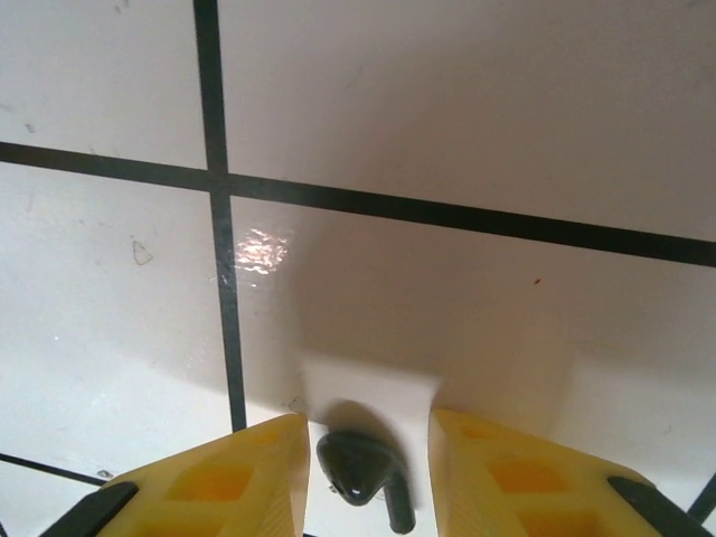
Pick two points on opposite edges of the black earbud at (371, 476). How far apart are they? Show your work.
Physical size: about 2.5 cm
Edges: (318, 443), (410, 500)
Apparent size = sqrt((410 - 318)^2 + (500 - 443)^2) = 108 px
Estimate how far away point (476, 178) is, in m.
0.067
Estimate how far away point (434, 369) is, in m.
0.086
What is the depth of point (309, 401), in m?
0.097
